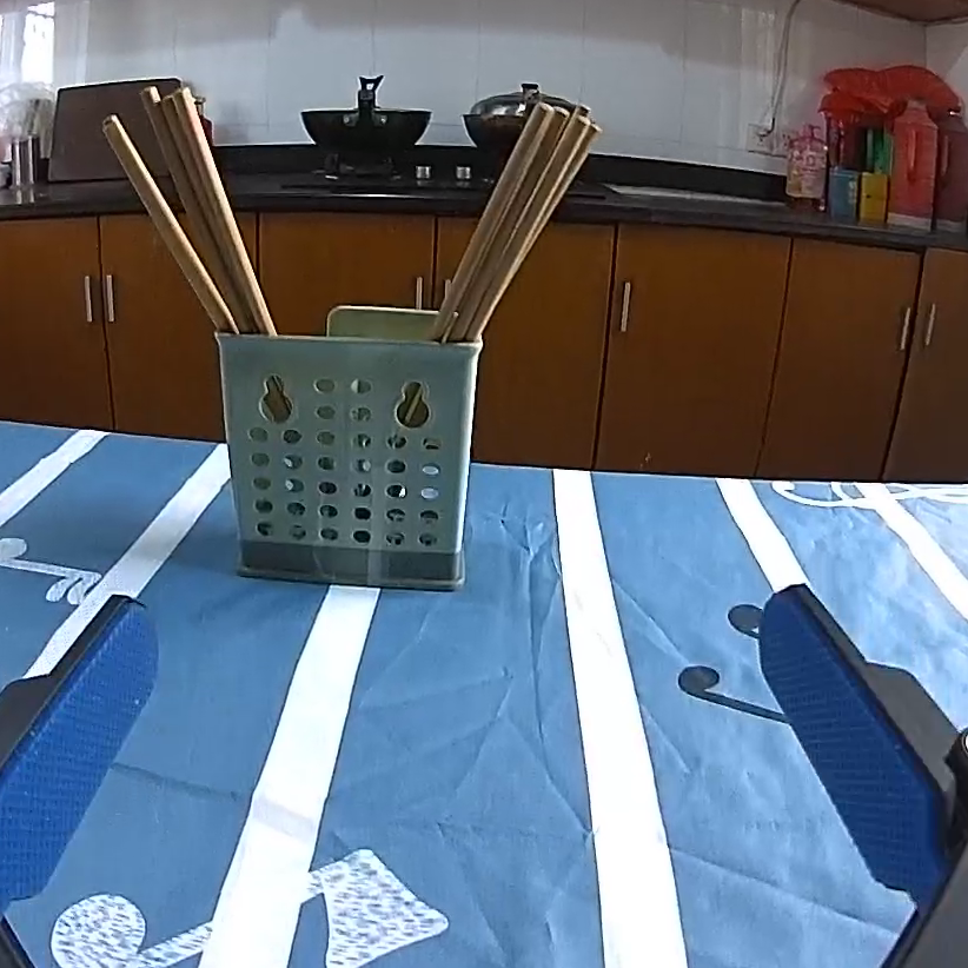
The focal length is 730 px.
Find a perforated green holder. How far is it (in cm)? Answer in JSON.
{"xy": [353, 423], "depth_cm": 36.8}
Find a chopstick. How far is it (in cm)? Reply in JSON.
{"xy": [170, 231], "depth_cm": 31.9}
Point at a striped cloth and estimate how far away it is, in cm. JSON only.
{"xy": [412, 869], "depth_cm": 22.1}
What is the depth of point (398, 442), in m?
0.376
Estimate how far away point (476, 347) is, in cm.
35.4
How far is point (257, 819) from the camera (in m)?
0.236
